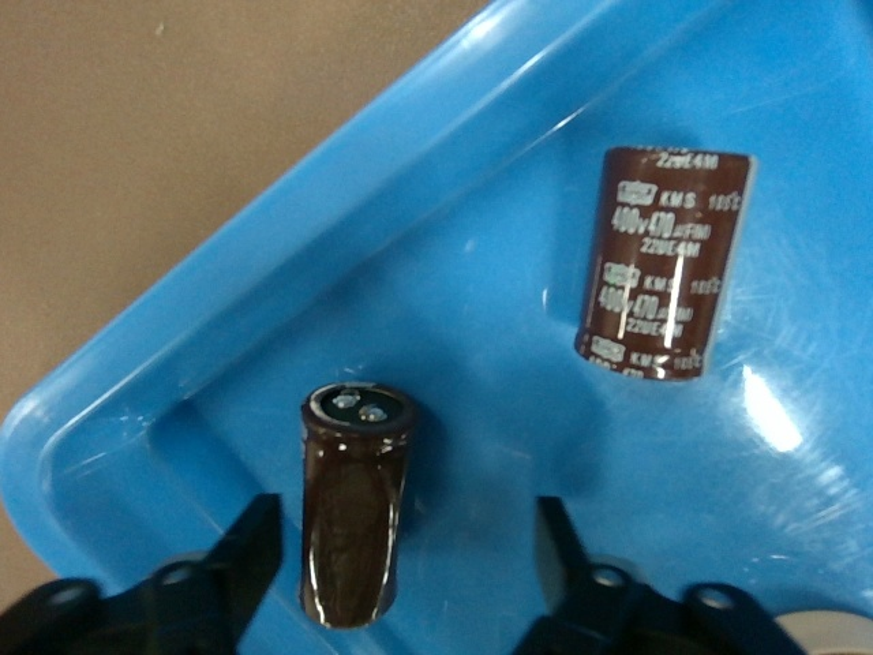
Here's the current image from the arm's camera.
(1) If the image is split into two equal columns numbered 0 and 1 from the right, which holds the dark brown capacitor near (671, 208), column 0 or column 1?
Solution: Column 0
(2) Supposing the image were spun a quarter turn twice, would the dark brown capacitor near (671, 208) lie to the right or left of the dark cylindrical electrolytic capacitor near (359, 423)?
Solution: Left
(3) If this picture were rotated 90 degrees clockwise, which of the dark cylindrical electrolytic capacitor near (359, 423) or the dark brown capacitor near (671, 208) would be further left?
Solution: The dark cylindrical electrolytic capacitor
